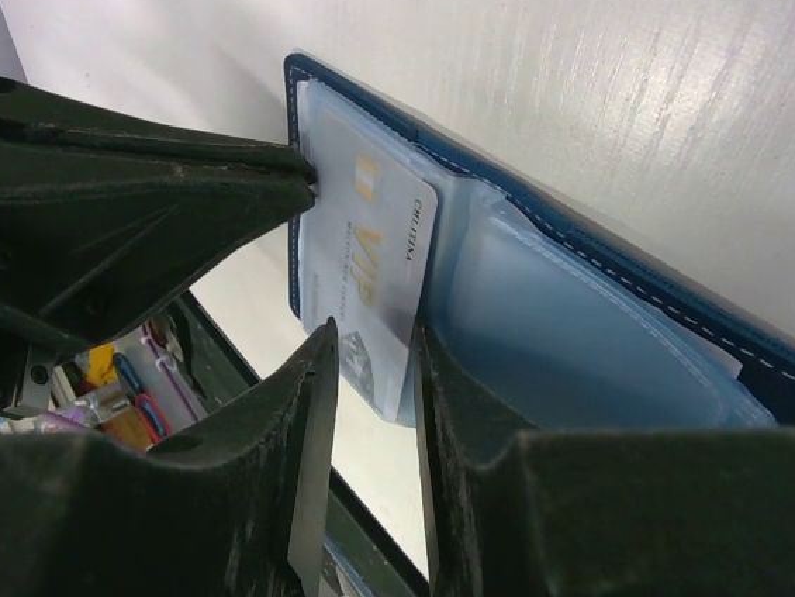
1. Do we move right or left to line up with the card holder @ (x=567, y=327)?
right
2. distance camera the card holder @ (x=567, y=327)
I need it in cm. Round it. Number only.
11
